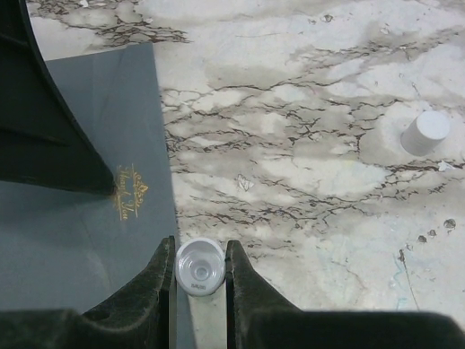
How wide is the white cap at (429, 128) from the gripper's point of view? 18 millimeters
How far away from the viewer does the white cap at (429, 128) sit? 202 millimeters
